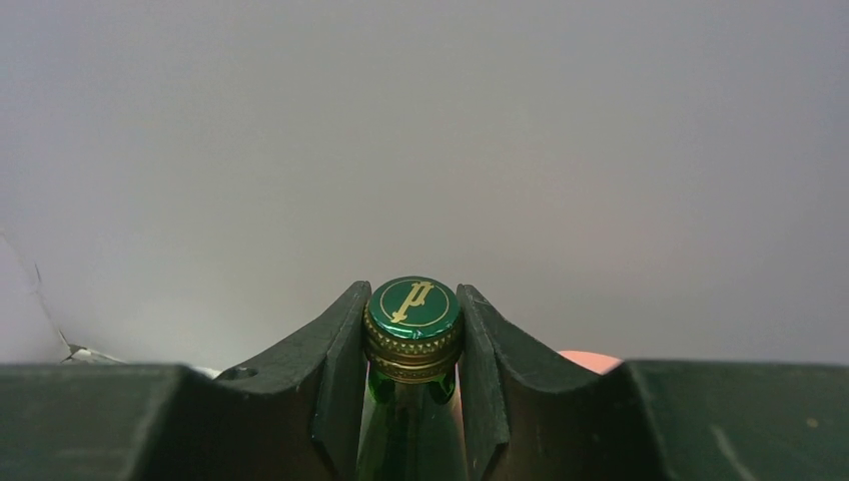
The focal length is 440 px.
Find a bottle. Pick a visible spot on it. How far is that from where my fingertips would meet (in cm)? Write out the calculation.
Where the fingertips would meet: at (412, 293), depth ≈ 14.9 cm
Bottle: at (410, 431), depth ≈ 12.6 cm
Ahead = object depth − fingertip depth = 12.6 − 14.9 = -2.3 cm
Right of the fingertips ≈ 0.0 cm
Down from the fingertips ≈ 3.7 cm
Straight-line distance = √(ahead² + right² + down²) = √((-2.3)² + 0.0² + 3.7²) = 4.4 cm
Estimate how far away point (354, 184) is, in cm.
41.6
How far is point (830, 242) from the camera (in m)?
0.315
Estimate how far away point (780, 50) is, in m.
0.277
